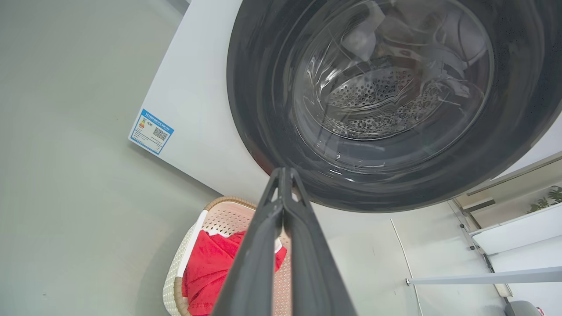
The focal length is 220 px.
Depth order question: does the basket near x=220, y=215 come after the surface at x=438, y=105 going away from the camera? Yes.
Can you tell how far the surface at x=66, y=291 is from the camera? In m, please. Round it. 0.31 meters.
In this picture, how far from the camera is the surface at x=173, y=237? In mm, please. 471 millimeters.
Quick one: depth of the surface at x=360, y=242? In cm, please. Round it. About 108 centimeters from the camera.
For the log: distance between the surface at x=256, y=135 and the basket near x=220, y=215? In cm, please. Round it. Estimated: 21 centimeters.
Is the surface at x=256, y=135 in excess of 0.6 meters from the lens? No.
